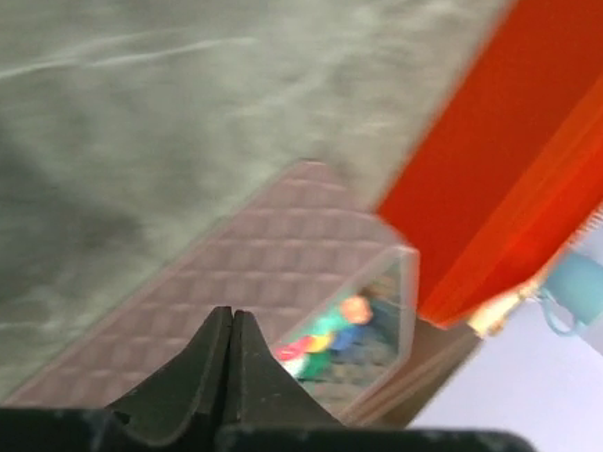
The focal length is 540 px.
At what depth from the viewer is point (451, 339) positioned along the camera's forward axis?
41.7 centimetres

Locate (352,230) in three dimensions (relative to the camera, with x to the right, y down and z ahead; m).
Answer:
(0.017, 0.002, 0.188)

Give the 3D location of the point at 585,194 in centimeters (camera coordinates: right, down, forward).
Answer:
(19.2, -2.1, 38.4)

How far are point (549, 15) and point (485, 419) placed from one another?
892mm

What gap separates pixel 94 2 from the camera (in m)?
0.114

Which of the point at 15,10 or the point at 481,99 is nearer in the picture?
the point at 15,10

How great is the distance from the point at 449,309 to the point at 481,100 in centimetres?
11.5

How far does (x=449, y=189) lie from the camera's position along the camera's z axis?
9.95 inches

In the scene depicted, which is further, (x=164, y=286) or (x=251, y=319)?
(x=164, y=286)

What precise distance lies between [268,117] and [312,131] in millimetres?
27

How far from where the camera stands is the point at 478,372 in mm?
1017

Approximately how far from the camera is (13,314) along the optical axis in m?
0.155

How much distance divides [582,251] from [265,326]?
87.6cm

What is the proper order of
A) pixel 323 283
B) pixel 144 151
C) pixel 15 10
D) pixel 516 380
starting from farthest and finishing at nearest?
pixel 516 380, pixel 323 283, pixel 144 151, pixel 15 10

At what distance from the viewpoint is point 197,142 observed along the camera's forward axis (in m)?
0.162

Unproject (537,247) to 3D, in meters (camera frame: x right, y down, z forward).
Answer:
(0.169, 0.016, 0.404)

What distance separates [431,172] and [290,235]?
97 mm

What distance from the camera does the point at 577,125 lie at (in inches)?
8.69

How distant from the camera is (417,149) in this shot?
261mm

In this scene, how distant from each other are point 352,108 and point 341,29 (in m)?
0.038

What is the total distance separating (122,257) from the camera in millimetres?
172

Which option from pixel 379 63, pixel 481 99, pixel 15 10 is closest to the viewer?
pixel 15 10

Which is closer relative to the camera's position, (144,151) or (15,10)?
(15,10)
